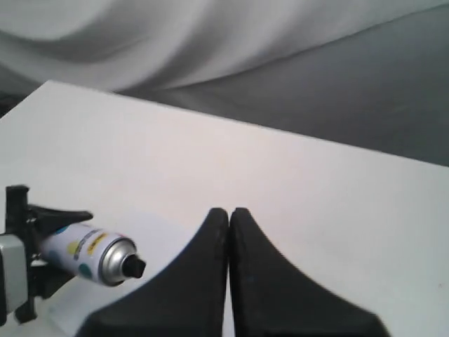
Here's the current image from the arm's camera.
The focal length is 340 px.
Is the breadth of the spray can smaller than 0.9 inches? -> nope
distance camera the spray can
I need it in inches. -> 15.2
